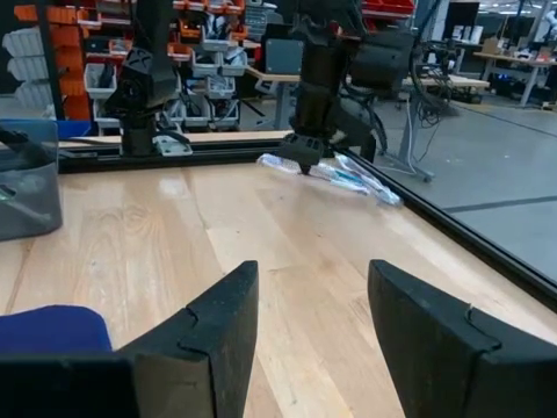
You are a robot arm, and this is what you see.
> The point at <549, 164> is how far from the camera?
337.2 centimeters.
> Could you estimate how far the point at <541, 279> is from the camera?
38.9 centimeters.
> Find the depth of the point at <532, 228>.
226.6 centimeters.
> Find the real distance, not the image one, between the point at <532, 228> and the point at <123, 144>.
245.2 centimeters.
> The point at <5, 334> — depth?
28.5 centimeters.
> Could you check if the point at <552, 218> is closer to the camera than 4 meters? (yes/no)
Yes.
